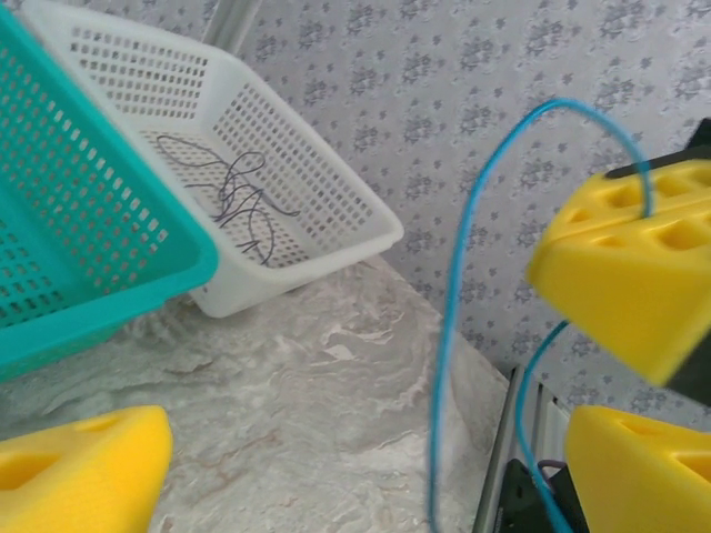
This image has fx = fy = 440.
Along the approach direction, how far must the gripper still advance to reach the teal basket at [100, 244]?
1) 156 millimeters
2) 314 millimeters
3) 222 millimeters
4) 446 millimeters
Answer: 3)
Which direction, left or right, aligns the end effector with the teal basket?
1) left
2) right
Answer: 1)
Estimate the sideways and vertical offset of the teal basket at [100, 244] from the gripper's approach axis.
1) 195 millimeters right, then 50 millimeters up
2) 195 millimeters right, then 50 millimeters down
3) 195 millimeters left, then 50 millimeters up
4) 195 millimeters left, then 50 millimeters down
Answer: 4)
